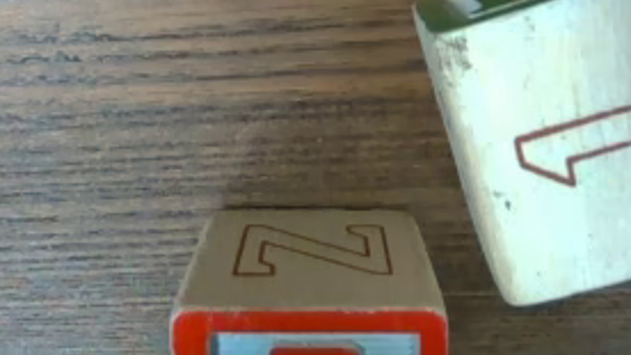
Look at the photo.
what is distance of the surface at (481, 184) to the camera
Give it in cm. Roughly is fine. 7 centimeters
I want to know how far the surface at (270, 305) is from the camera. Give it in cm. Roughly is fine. 8 centimeters
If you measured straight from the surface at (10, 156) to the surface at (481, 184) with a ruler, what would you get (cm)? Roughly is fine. 7 centimeters
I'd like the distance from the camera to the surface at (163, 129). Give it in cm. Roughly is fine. 11 centimeters
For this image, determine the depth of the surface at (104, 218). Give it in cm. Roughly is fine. 11 centimeters
